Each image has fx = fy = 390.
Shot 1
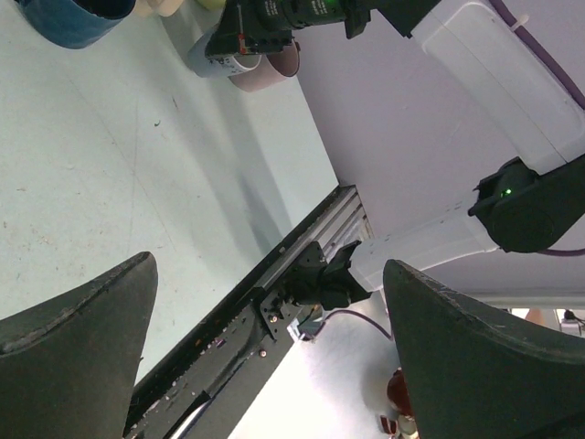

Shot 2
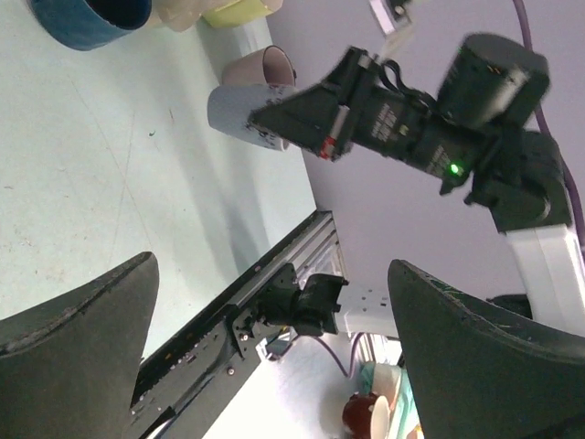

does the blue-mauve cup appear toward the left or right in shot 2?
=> left
